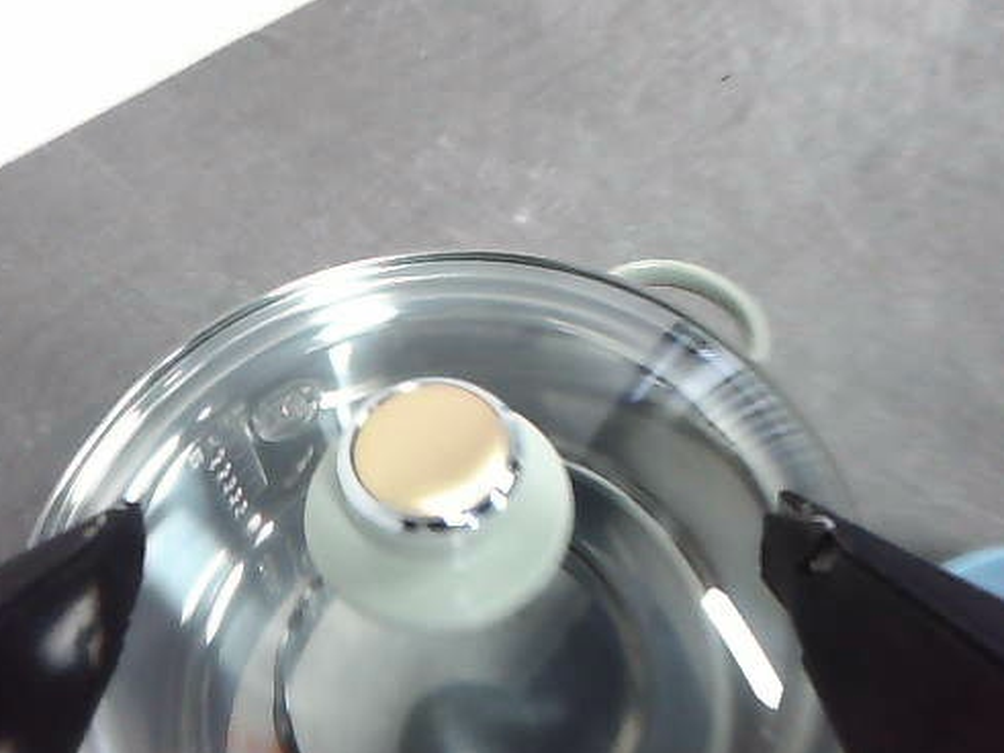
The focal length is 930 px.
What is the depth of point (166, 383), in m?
0.318
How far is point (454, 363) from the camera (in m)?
0.345
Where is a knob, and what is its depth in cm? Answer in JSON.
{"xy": [438, 498], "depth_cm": 22.3}
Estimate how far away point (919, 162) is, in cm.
56.4
